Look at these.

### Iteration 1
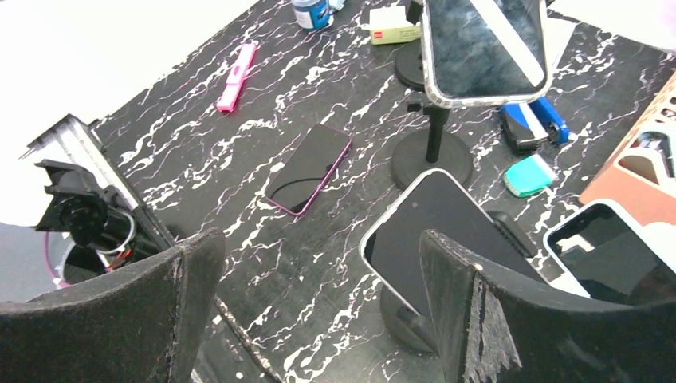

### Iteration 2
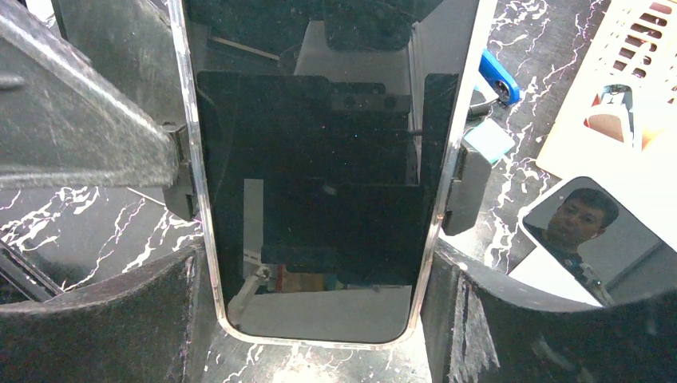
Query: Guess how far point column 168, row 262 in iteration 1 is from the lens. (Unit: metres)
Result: 0.101 metres
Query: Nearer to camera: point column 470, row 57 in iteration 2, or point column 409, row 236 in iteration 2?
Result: Point column 470, row 57 in iteration 2
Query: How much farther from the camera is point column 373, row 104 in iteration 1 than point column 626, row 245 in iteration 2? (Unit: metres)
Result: 0.292 metres
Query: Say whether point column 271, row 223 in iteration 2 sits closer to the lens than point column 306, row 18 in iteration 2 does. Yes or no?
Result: No
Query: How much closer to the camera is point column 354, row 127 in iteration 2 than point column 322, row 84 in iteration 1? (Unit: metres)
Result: 0.500 metres
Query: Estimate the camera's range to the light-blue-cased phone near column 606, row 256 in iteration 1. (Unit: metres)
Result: 0.314 metres
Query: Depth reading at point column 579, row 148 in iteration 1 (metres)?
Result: 0.464 metres
